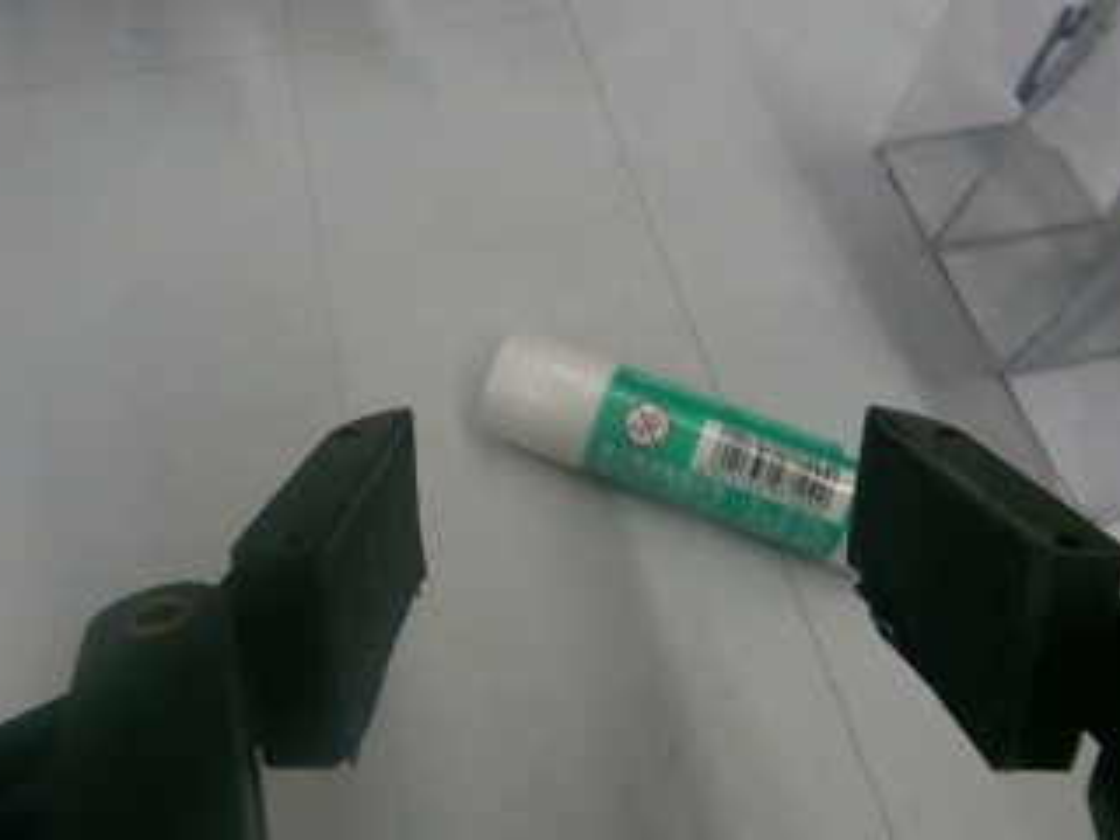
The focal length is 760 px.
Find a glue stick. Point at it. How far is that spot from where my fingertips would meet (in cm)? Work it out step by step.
Where the fingertips would meet: at (629, 463), depth ≈ 11.2 cm
Glue stick: at (579, 407), depth ≈ 16.3 cm
Ahead = object depth − fingertip depth = 16.3 − 11.2 = 5.1 cm
Right of the fingertips ≈ -0.7 cm
Down from the fingertips ≈ -0.9 cm
Distance = √(ahead² + right² + down²) = √(5.1² + (-0.7)² + (-0.9)²) = 5.2 cm
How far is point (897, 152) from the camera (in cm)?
23.0
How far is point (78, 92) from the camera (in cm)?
23.0
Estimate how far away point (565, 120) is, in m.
0.23
